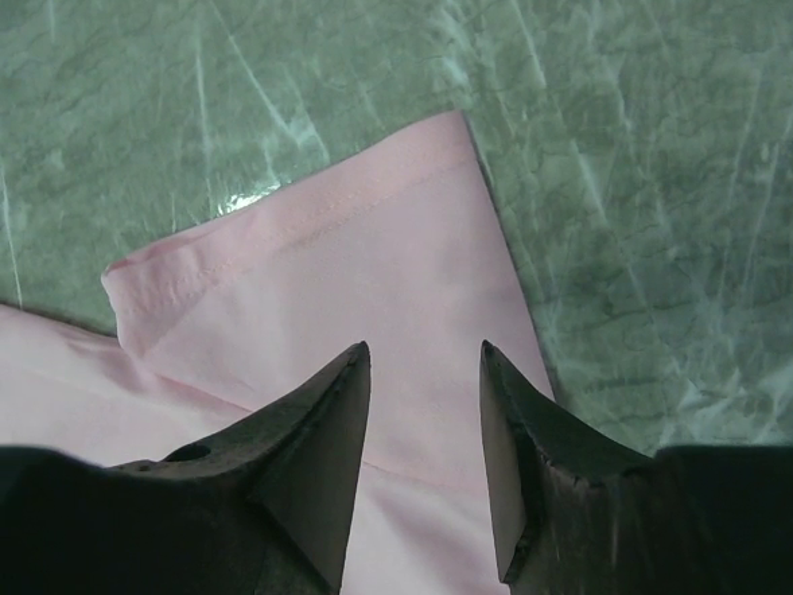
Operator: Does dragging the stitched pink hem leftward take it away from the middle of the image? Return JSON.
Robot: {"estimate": "yes"}
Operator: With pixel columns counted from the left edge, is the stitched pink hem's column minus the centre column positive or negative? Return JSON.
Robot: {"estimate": "negative"}
